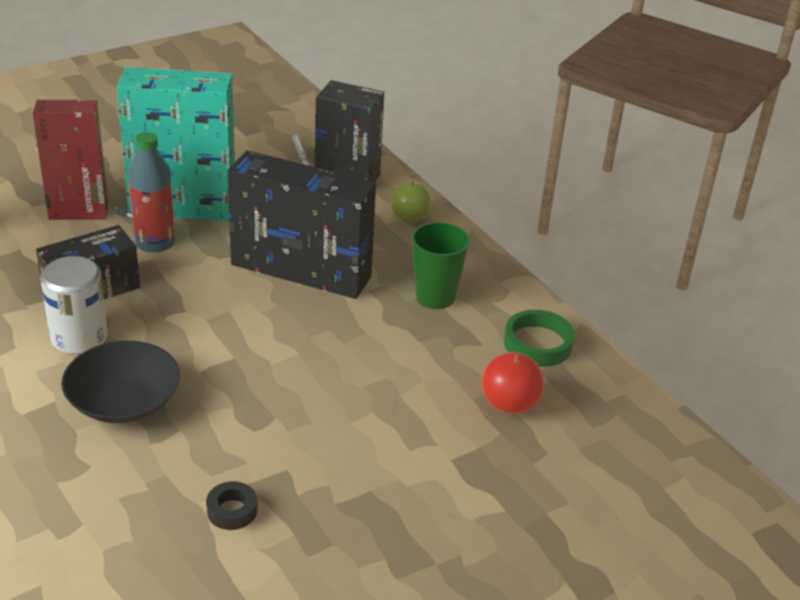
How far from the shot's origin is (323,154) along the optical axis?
6.228 ft

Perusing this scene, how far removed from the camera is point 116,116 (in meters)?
2.062

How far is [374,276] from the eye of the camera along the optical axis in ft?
5.718

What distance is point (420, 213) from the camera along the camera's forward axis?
1.831 metres

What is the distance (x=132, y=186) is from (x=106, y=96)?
1.580ft

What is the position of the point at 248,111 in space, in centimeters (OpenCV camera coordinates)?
(-26.5, -33.0, 210.2)

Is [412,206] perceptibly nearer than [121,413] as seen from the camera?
No

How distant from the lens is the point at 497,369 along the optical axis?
1.495 meters

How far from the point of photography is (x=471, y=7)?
4.100 m

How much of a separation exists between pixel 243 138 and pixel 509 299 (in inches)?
23.20

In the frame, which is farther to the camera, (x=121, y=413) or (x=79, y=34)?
(x=79, y=34)

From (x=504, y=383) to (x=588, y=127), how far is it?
7.003ft

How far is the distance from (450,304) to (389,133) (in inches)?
69.73

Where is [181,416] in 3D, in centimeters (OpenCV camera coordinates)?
(-27.1, 14.5, 149.2)

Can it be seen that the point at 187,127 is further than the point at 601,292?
No

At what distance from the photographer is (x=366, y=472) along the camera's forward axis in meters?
1.434

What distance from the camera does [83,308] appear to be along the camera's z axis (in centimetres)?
152.8
